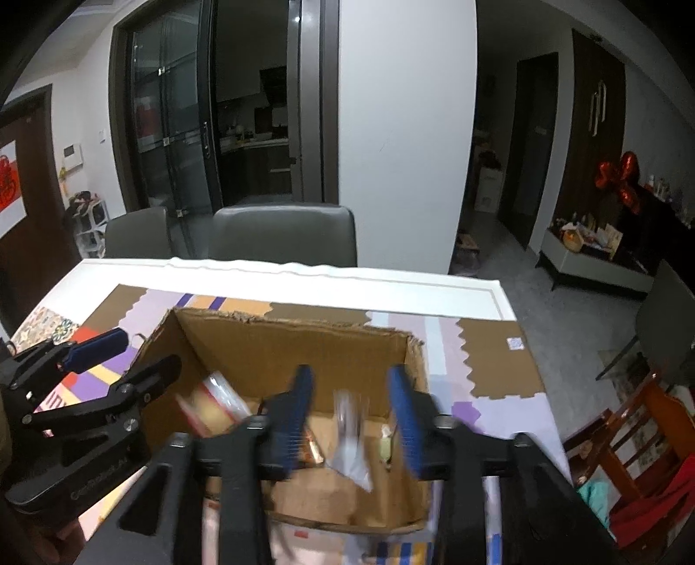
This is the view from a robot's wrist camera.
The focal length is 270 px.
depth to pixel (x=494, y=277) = 1.87 metres
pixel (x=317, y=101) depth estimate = 1.01 metres
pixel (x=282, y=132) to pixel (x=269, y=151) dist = 0.34 metres
